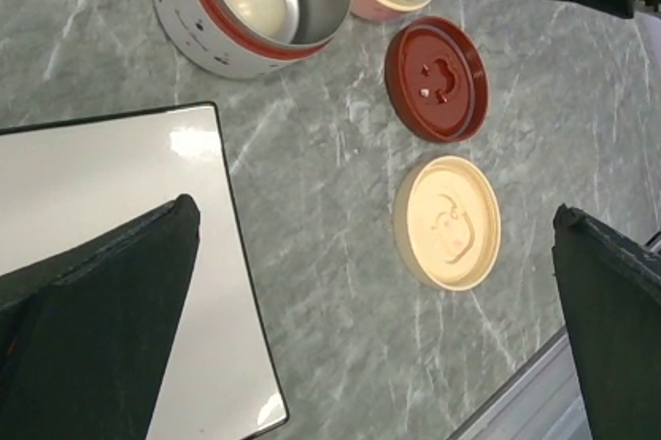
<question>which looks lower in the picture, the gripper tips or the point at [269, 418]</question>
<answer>The point at [269, 418]</answer>
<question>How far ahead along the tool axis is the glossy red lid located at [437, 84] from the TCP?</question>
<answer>0.329m</answer>
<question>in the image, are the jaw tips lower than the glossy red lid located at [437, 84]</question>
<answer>Yes</answer>
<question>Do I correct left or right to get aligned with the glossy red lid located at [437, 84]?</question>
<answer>Right</answer>
